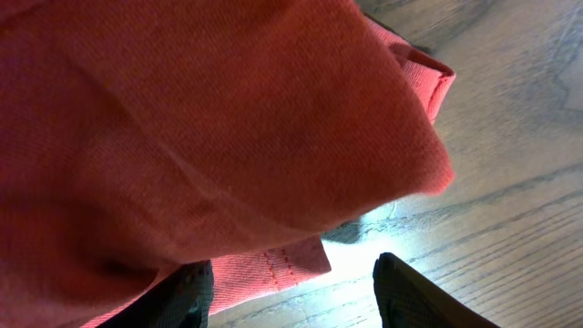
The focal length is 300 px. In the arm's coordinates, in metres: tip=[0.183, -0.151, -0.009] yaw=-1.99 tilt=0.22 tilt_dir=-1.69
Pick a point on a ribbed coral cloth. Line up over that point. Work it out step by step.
Ribbed coral cloth: at (215, 124)
Spot straight below the gripper: (290, 268)
Offset right in the picture ≈ -0.019 m
Offset up in the picture ≈ 0.051 m
Picture right, in the arm's axes = (cos(yaw), sin(yaw)) = (cos(-1.99), sin(-1.99)) = (-0.407, -0.913)
Picture up, in the arm's axes = (-sin(yaw), cos(yaw)) = (0.913, -0.407)
Move = offset right · picture right + offset up · picture up = -0.019 · (-0.407, -0.913) + 0.051 · (0.913, -0.407) = (0.054, -0.003) m
Goal = tip + move = (0.183, -0.151) + (0.054, -0.003) = (0.237, -0.154) m
Length of the move = √(0.054² + (-0.003)²) = 0.054 m
Lined up before the move (within 0.02 m)? 0.054 ≥ 0.02, so no
